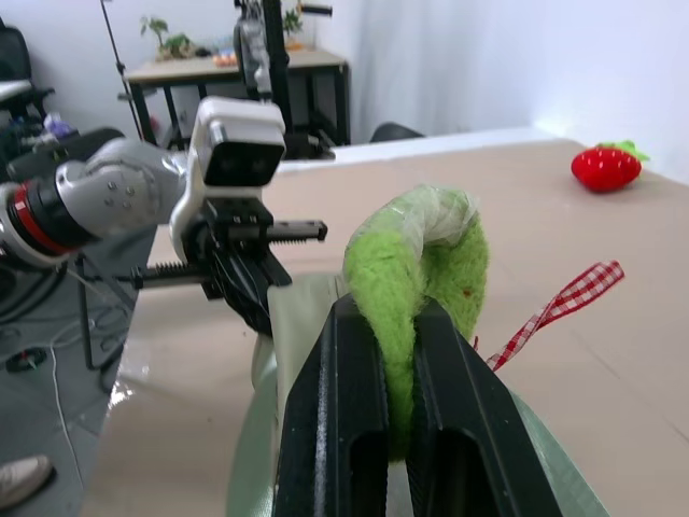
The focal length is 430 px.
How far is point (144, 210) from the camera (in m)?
0.30
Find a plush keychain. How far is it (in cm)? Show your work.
Location: (606, 167)
Edge pixels: (600, 144), (621, 187)
Span in pixels = √((621 − 600)² + (187 − 144)²) = 48 px
Physical span ≈ 7.3 cm
Depth = focal length × physical span / span in pixels = 430 × 7.3 / 48 = 65.4 cm
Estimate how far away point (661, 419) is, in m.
0.30
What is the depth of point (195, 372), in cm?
35.5
